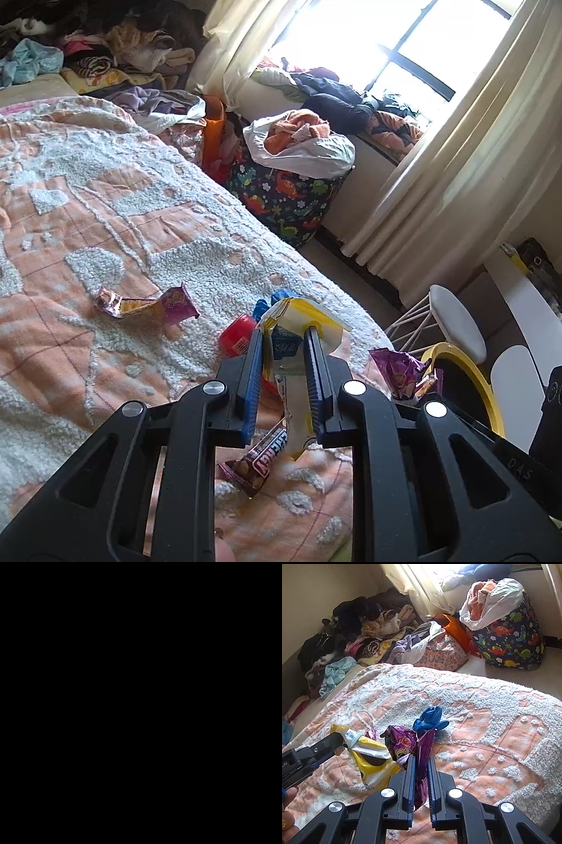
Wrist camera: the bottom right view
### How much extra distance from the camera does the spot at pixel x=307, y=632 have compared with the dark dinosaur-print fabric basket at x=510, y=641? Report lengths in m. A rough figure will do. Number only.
0.87

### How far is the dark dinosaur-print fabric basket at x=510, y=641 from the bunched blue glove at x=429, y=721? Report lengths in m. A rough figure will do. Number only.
0.91

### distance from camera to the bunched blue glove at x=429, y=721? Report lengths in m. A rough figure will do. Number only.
0.25

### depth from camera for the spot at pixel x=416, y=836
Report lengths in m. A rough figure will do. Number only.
0.14

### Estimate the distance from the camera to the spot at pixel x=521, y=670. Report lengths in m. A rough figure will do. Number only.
1.00

